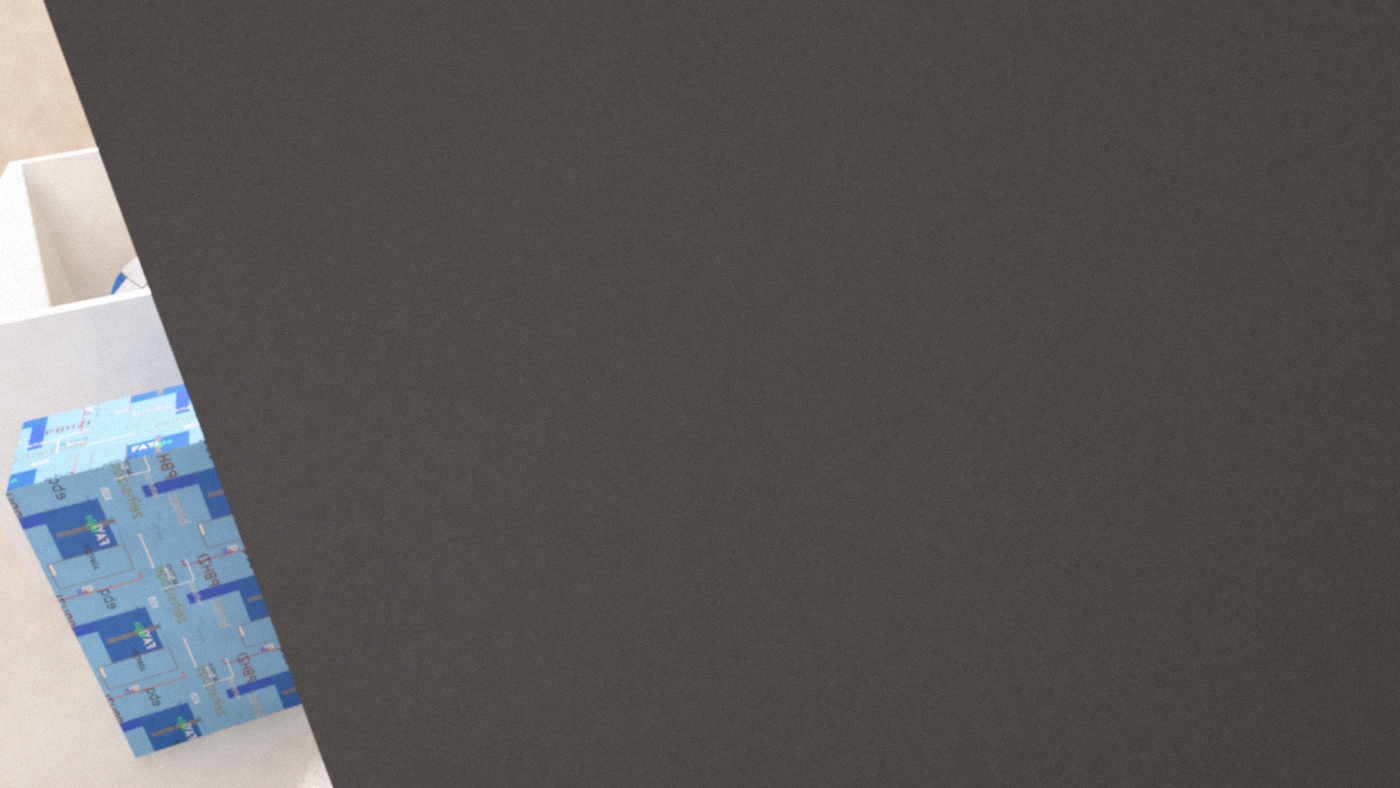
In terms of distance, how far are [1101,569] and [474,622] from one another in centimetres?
20.3

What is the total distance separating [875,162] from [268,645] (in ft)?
1.359

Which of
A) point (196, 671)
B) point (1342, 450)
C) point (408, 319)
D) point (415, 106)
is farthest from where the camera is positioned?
point (196, 671)

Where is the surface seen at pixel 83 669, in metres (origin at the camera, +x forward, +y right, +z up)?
(0.588, -0.325, -0.145)

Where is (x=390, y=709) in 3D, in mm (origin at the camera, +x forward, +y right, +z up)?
(417, -116, -118)

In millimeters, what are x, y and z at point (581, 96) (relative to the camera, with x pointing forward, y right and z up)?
(258, -27, 69)

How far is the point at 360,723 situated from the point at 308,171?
23.0 centimetres

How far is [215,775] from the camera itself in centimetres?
52.0

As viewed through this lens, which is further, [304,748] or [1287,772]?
[304,748]

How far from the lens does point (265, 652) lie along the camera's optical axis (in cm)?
53.2

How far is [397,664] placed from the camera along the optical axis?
401 mm

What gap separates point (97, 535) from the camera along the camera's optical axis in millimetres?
474

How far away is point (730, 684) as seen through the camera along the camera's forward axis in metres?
0.345

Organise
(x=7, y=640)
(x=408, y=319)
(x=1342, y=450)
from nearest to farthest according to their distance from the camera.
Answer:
(x=1342, y=450) → (x=408, y=319) → (x=7, y=640)

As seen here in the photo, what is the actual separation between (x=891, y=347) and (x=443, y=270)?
0.122m

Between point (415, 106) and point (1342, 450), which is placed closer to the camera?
point (1342, 450)

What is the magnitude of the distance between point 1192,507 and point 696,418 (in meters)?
0.123

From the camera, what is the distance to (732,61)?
24.1 cm

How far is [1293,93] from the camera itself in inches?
8.16

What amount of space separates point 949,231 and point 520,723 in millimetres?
243

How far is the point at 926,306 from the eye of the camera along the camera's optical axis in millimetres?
256

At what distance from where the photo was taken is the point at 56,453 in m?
0.473
